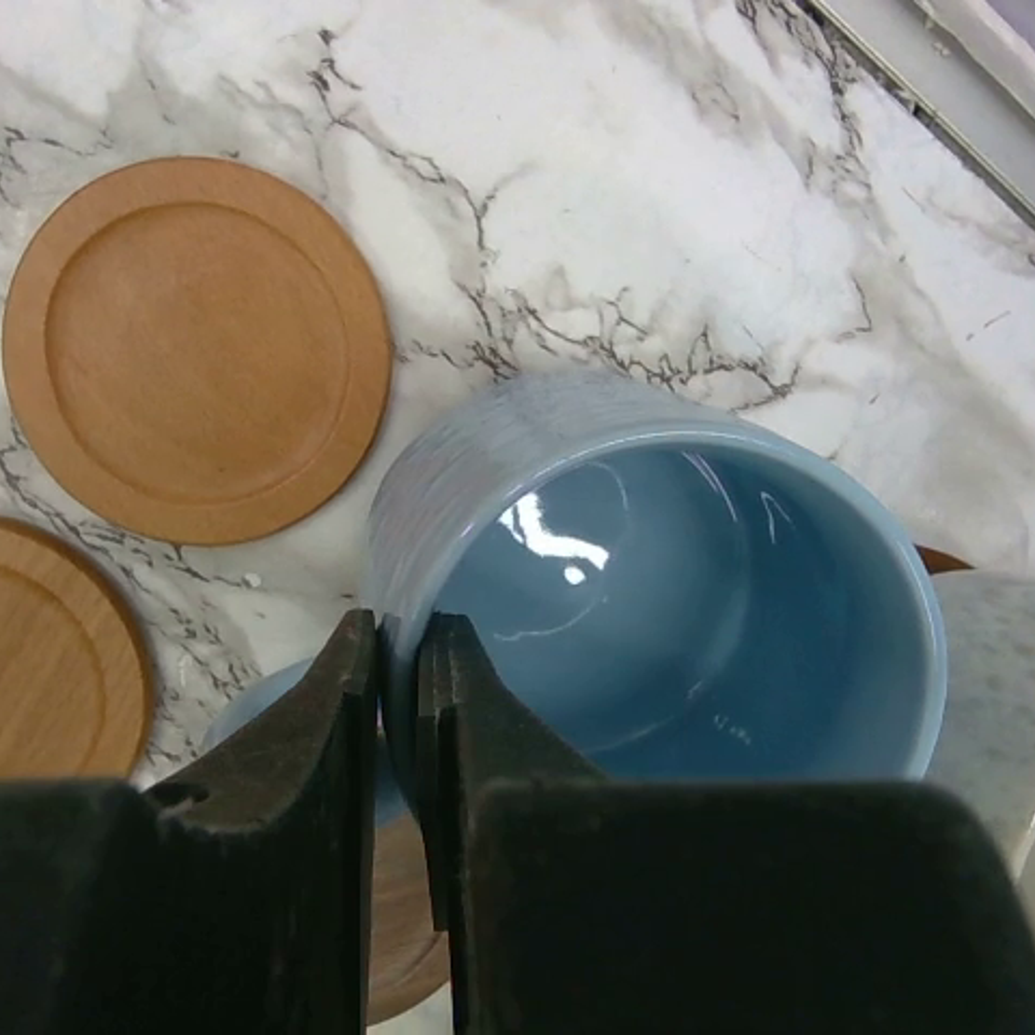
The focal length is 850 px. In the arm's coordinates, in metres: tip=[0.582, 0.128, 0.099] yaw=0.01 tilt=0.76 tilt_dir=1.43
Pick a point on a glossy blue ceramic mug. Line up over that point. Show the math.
Glossy blue ceramic mug: pixel (680, 583)
Spot straight below the gripper: (379, 564)
Gap right in the picture: about 0.069 m
Gap up in the picture: about -0.003 m
Picture right, in the arm's axes = (cos(yaw), sin(yaw)) = (cos(0.01), sin(0.01)) = (1.000, 0.010)
Picture up, in the arm's axes = (-sin(yaw), cos(yaw)) = (-0.010, 1.000)
Move = gap right * picture right + gap up * picture up = 0.069 * (1.000, 0.010) + (-0.003) * (-0.010, 1.000) = (0.069, -0.002) m
Target = tip + move = (0.582, 0.128) + (0.069, -0.002) = (0.651, 0.126) m
Length of the move = sqrt(0.069^2 + (-0.002)^2) = 0.069 m
Lined up before moving (within 0.02 m)? 0.069 >= 0.02, so no
